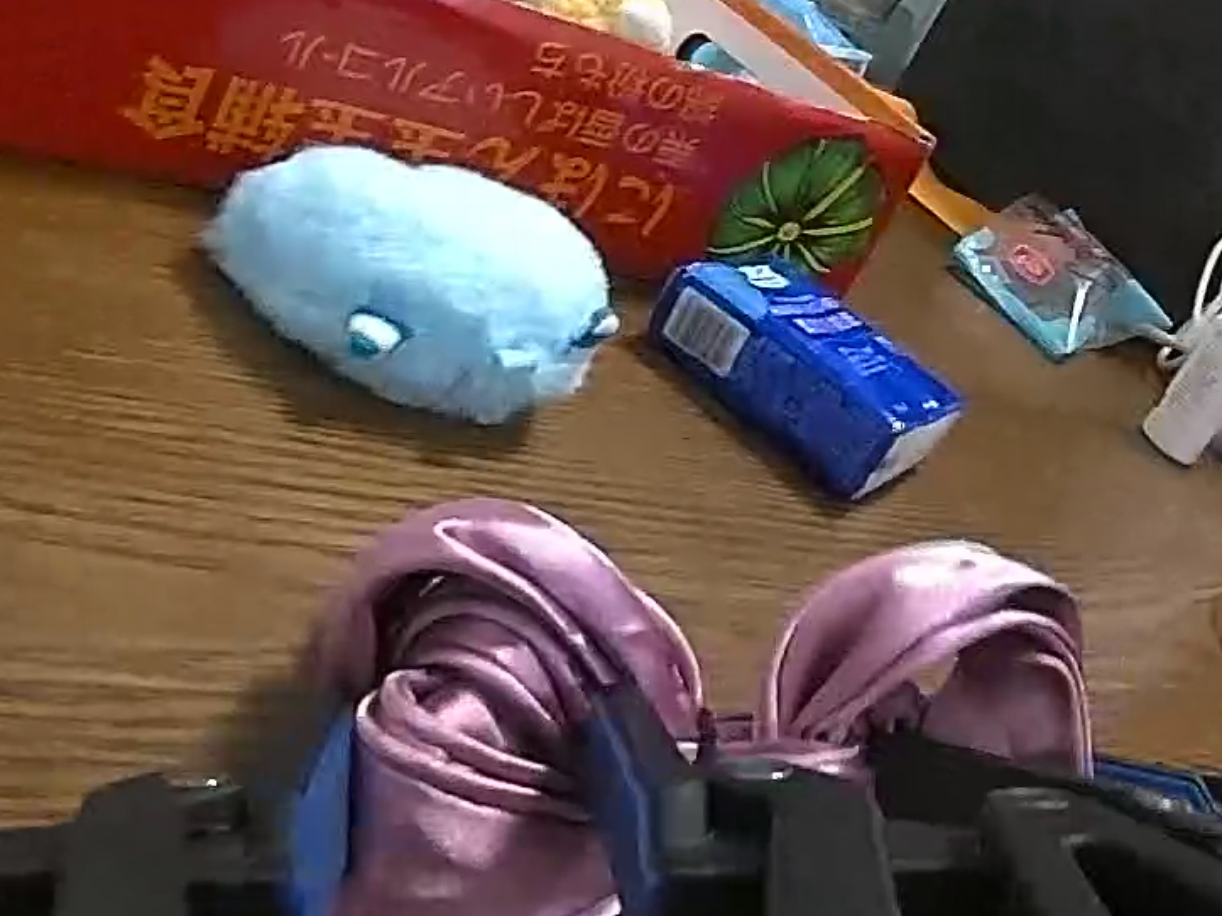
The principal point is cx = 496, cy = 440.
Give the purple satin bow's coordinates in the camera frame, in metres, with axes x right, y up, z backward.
0.000, -0.027, -0.152
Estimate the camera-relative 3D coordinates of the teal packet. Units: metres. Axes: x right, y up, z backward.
0.247, 0.057, -0.510
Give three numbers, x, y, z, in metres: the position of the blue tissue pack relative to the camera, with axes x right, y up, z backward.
0.078, 0.012, -0.305
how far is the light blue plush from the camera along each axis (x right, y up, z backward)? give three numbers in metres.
-0.016, 0.025, -0.242
